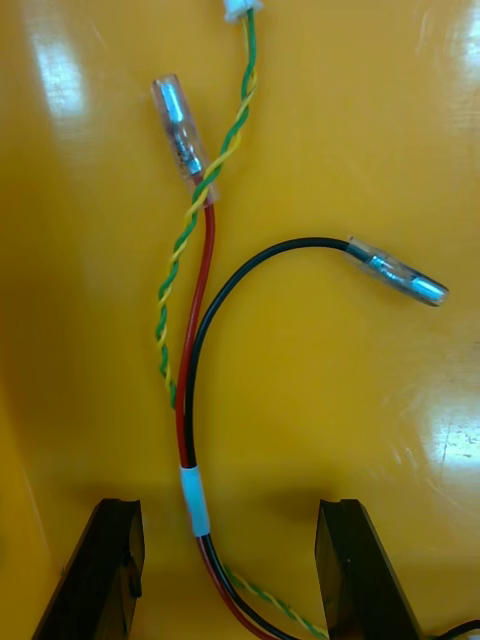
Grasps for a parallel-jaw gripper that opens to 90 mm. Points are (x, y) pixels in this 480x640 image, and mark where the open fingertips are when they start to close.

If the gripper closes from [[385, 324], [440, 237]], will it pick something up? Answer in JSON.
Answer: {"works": true}

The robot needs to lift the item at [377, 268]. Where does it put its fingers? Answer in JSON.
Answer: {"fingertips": [[377, 325], [435, 229]]}

